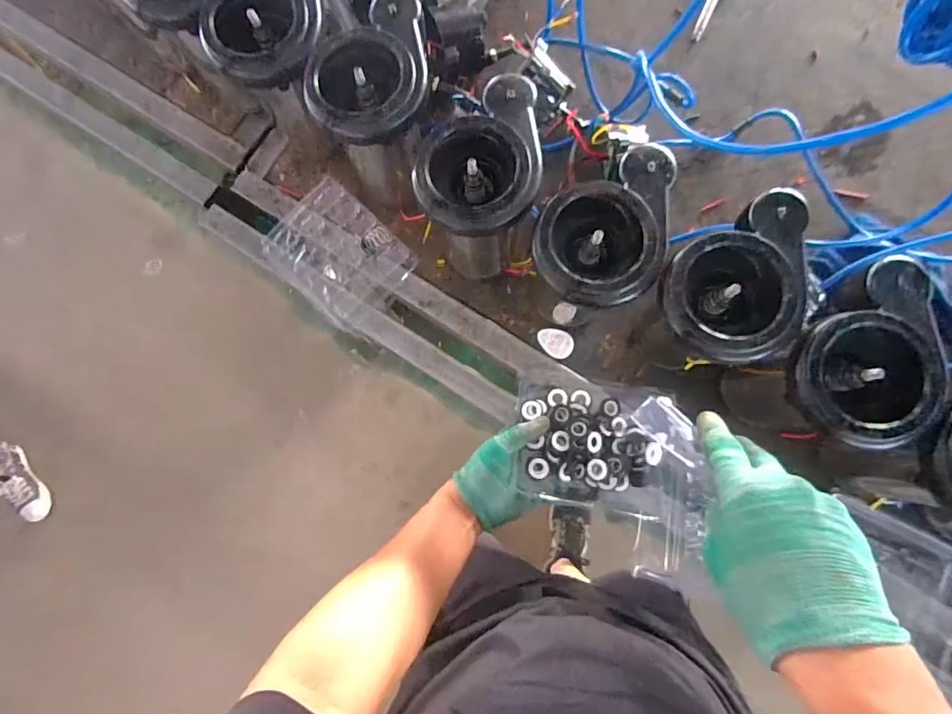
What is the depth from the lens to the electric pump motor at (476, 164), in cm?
54.9
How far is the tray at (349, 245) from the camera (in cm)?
63.2
